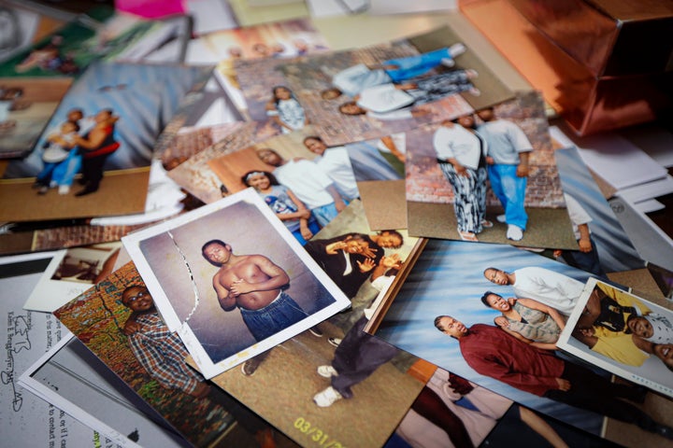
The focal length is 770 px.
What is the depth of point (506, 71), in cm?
53.8
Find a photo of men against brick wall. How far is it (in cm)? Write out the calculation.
Position in the image: (488, 177)
Edges: (406, 166), (561, 189)
Span in pixels = sqrt((561 - 406)^2 + (189 - 166)^2) = 157 px
Actual span: about 9.3 cm
Distance from the camera = focal length * actual span / span in pixels = 770 * 9.3 / 157 = 45.6 cm
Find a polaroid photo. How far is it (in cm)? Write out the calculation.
Position in the image: (232, 280)
Edges: (121, 239), (329, 315)
Span in pixels = sqrt((329 - 121)^2 + (315 - 239)^2) = 221 px
Actual span: about 11.9 cm
Distance from the camera = focal length * actual span / span in pixels = 770 * 11.9 / 221 = 41.5 cm
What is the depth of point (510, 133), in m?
0.485
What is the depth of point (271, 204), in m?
0.456
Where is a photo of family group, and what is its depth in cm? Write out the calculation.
Position in the image: (369, 89)
Edges: (246, 98), (494, 77)
Span in pixels = sqrt((494 - 246)^2 + (98 - 77)^2) = 249 px
Actual span: about 16.7 cm
Distance from the camera = focal length * actual span / span in pixels = 770 * 16.7 / 249 = 51.6 cm
